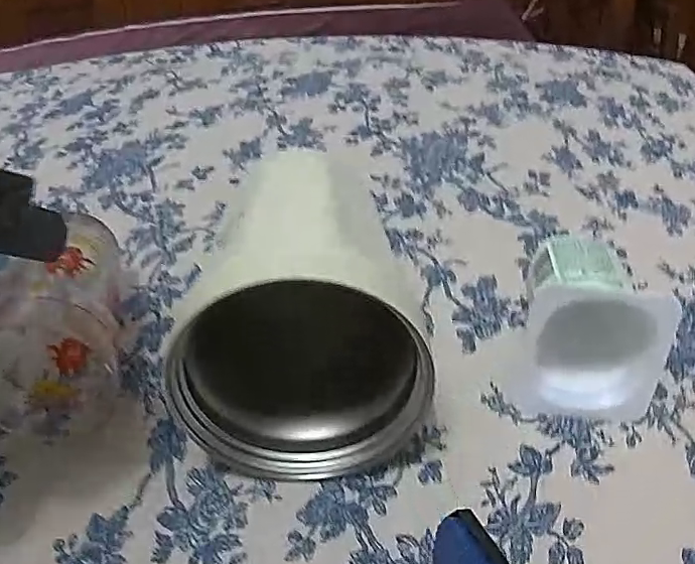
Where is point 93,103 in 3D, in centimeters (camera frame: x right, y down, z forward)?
(-23.7, -17.9, 54.8)

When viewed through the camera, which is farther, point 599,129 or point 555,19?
point 555,19

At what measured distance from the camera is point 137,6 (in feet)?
4.052

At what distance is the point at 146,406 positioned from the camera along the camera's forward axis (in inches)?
10.09

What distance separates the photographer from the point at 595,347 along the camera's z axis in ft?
0.778

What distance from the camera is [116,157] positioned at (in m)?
0.450

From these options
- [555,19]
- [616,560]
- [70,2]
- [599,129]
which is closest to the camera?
[616,560]

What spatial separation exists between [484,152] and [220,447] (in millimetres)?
299

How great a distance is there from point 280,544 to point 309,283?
0.096m

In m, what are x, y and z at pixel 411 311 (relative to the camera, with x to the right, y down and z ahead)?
(0.020, 0.009, 0.192)

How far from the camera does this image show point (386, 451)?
8.68 inches

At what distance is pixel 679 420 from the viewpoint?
247 millimetres

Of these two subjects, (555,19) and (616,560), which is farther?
(555,19)

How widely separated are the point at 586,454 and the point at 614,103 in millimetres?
392

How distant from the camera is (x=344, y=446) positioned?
0.747ft

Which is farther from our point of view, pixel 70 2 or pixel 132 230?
pixel 70 2

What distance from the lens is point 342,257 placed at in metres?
0.195

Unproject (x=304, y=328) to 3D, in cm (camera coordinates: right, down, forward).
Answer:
(-1.6, 1.8, 23.5)

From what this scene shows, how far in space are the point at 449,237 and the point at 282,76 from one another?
29.4 centimetres

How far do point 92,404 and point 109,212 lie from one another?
16.8cm

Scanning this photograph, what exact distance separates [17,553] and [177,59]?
1.829 feet

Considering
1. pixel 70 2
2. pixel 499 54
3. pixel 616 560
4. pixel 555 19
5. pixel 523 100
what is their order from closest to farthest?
pixel 616 560 < pixel 523 100 < pixel 499 54 < pixel 555 19 < pixel 70 2

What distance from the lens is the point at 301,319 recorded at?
9.20 inches
